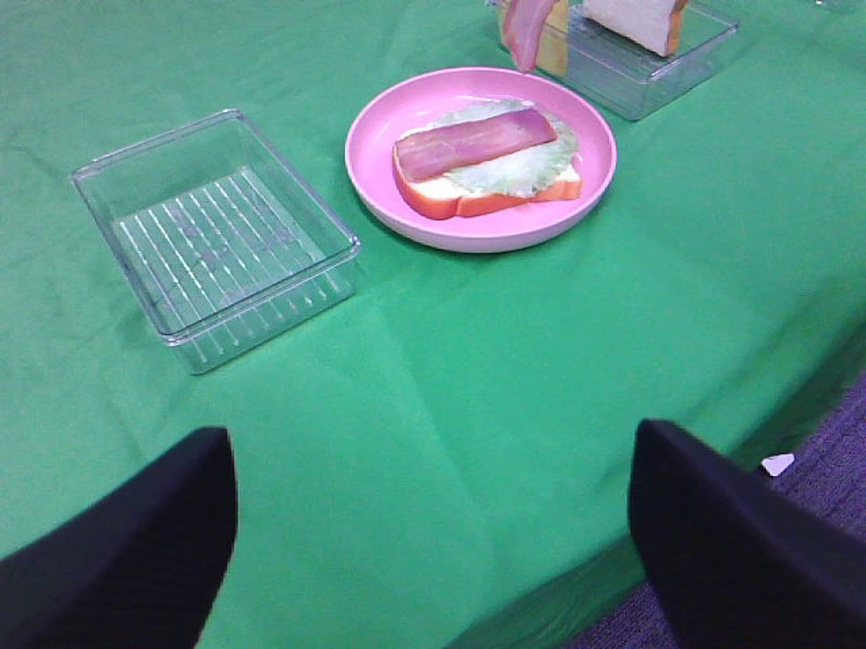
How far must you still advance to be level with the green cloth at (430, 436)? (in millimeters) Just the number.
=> 238
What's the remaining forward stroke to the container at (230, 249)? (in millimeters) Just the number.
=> 376
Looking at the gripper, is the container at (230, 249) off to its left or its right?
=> left
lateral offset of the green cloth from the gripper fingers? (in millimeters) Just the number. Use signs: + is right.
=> +4
